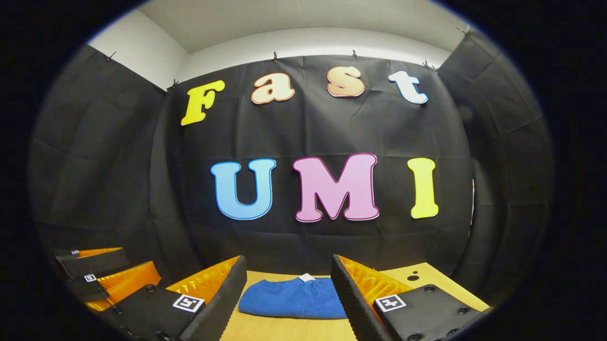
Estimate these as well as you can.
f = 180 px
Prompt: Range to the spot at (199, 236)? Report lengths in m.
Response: 0.800

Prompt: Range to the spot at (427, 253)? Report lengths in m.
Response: 0.654

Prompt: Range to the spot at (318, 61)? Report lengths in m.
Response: 0.917

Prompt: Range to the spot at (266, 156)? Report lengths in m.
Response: 0.832

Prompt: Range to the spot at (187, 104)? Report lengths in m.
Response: 0.850

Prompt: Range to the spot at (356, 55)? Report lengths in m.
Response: 0.895

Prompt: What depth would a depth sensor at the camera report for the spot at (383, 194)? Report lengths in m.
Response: 0.729

